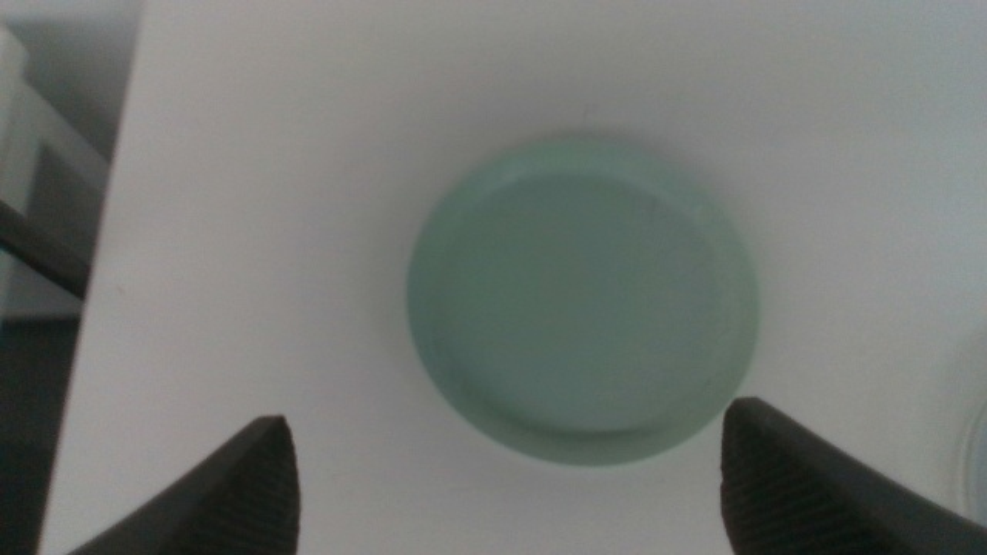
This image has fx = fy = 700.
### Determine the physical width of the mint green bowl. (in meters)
0.182 m

